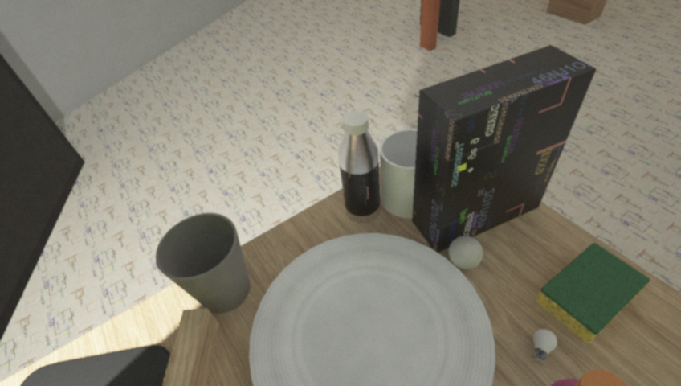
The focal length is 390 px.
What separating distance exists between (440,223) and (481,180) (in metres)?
0.068

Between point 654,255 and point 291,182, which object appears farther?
point 291,182

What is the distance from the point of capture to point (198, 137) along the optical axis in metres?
2.028

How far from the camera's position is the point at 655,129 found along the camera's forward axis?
172.8cm

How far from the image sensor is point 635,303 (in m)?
0.432

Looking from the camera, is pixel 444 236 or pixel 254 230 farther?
pixel 254 230

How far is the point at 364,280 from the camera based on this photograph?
0.481m

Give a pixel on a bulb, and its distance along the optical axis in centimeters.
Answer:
(543, 345), 39.4 centimeters

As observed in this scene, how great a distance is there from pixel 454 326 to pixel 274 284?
8.49 inches

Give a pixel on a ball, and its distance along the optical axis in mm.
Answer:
(466, 252), 456 mm

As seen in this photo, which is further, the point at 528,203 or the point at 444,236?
the point at 528,203

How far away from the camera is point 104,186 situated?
183.9cm

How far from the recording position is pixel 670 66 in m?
2.047

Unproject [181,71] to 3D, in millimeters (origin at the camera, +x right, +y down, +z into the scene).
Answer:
(-1054, -804, 2554)

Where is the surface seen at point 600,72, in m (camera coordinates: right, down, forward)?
(1.392, -0.643, 2.070)

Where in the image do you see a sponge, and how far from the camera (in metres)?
(591, 291), 0.416 metres

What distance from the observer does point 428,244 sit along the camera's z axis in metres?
0.512

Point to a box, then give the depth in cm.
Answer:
[493, 142], 39.3 cm

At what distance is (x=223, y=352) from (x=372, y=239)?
0.733 feet

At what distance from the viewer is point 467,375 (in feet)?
1.270

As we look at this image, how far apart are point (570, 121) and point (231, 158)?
1659 mm
